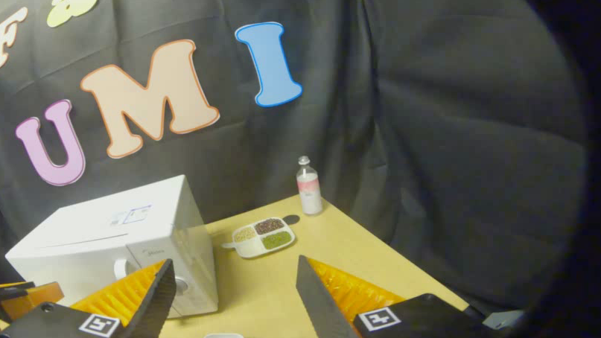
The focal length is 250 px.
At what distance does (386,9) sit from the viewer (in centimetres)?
61.1

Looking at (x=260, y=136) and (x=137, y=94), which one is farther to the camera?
(x=260, y=136)

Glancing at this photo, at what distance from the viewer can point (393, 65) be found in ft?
2.407

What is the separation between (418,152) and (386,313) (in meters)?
0.838

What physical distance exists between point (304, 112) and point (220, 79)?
11.56 inches

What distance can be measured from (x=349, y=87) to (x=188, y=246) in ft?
2.516

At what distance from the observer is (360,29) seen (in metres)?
0.741

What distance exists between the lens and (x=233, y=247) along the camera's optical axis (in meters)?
0.598

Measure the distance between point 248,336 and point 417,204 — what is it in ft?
2.703

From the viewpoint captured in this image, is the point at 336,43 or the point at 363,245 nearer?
the point at 363,245

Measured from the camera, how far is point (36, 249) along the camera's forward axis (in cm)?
20.9

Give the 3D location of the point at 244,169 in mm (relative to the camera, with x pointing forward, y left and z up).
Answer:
(755, 177, -2)

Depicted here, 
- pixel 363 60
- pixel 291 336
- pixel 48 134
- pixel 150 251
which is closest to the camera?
pixel 150 251

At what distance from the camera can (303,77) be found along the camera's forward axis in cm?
74.0

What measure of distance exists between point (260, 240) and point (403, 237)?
730 millimetres

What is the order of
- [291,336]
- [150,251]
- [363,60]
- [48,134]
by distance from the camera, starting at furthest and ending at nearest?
[363,60] > [48,134] > [291,336] > [150,251]

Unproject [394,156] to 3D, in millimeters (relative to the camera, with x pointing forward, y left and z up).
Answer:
(921, -386, 52)

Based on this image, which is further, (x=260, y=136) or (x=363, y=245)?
(x=260, y=136)

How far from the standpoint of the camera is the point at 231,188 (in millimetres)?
756

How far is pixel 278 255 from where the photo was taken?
55.7cm

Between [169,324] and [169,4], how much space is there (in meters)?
0.976

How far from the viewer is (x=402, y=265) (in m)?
0.439

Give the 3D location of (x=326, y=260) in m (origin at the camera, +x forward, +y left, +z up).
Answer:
(0.515, -0.071, -0.232)
